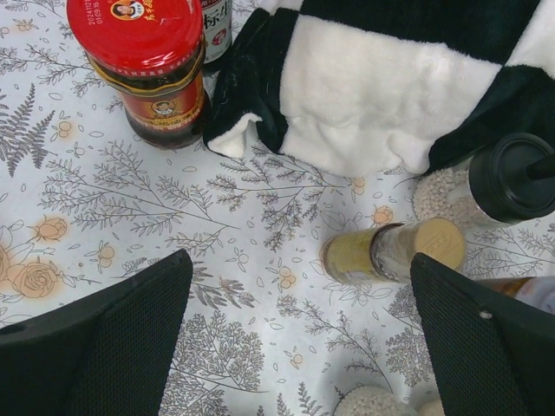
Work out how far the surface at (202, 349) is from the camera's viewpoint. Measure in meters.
Around 0.298 m.
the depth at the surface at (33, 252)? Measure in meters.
The depth is 0.296 m.
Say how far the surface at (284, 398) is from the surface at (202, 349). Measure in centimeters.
Somewhere around 7.6 cm.
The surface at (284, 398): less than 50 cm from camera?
Yes
